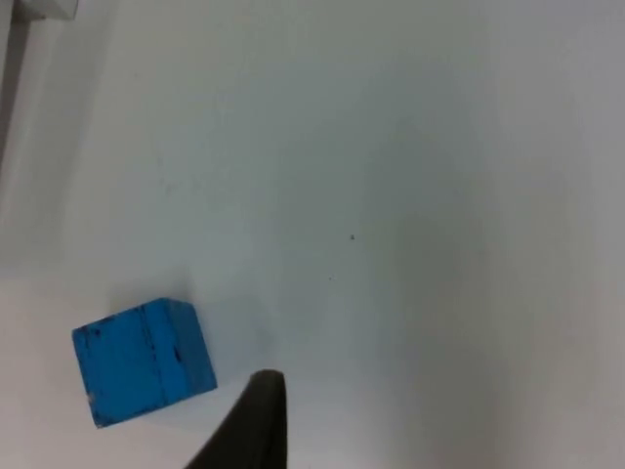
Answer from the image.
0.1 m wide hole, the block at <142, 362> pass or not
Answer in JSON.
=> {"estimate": true}
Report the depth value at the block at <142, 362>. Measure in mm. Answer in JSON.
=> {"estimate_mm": 287}
